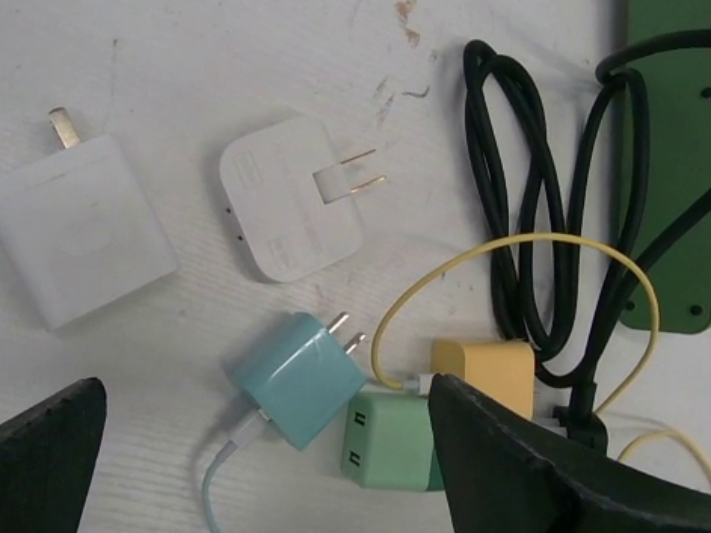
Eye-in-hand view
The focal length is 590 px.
<question>Which side of the blue plug at <299, 376>, right or left in the camera view, faces away from the yellow plug at <497, 369>?</question>
<answer>left</answer>
<question>With the camera turning rightward, would whatever is at the centre of the current view leave the shot earlier or later than the yellow plug at <497, 369>?</question>
<answer>earlier</answer>
